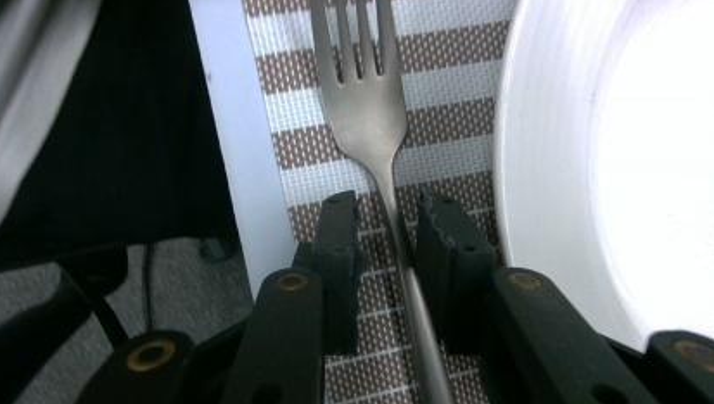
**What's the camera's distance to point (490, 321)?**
Seen from the camera, point (490, 321) lies at a depth of 2.8 inches.

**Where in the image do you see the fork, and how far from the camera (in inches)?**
(370, 123), 4.5 inches

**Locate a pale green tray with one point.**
There isn't a pale green tray in this view.

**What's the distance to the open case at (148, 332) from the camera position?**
The camera can't see the open case from here.

